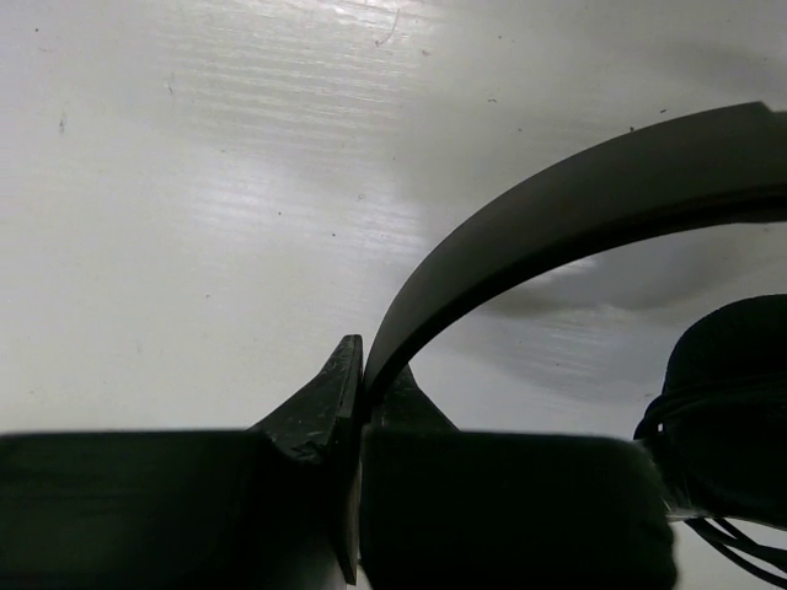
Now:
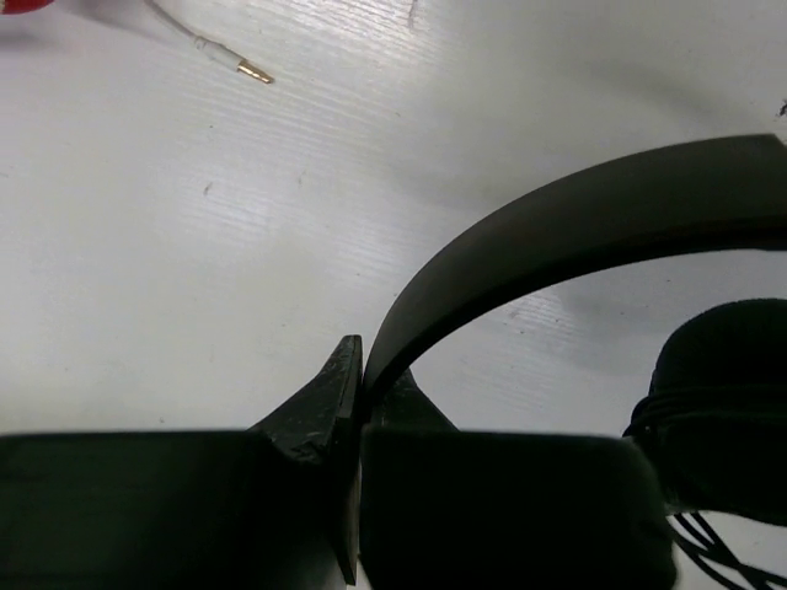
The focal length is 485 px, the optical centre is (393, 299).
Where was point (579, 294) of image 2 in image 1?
hidden
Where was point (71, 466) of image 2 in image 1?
on the gripper
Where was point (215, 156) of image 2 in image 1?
[57, 74]
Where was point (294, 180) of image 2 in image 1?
[163, 89]
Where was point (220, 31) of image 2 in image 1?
out of view
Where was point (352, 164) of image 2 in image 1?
[230, 49]
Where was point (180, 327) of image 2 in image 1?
[92, 315]
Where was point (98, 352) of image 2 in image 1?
[17, 357]
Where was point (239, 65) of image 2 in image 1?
out of view
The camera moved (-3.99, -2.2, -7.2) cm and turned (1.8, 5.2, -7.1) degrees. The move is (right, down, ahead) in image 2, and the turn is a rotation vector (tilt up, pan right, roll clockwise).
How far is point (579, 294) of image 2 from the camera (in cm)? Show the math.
Match in image 1: hidden, so can't triangulate
Depth by eye: about 25.4 cm
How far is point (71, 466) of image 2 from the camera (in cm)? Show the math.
Match in image 1: it moves with the camera, so can't triangulate
Depth by eye: about 3.3 cm
